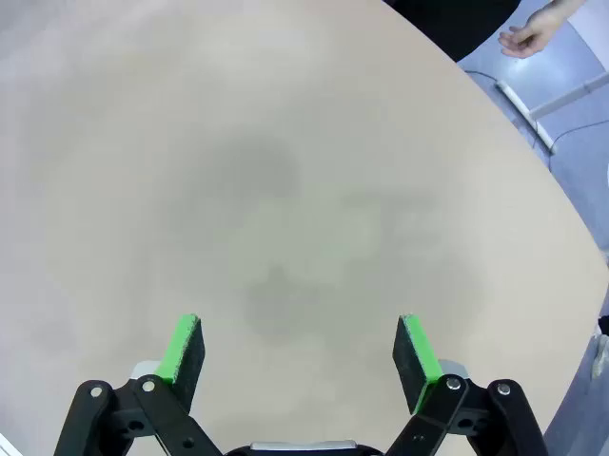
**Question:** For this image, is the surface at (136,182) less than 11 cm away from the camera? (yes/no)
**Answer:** No

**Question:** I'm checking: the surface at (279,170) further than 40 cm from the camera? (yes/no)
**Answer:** No

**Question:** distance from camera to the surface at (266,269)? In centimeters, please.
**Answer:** About 25.6 cm.

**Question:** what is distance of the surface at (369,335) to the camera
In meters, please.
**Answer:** Its depth is about 0.266 m.

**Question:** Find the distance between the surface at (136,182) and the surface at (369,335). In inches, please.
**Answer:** Just about 8.7 in.

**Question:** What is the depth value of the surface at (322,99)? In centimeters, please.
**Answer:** 28.4 cm or so.

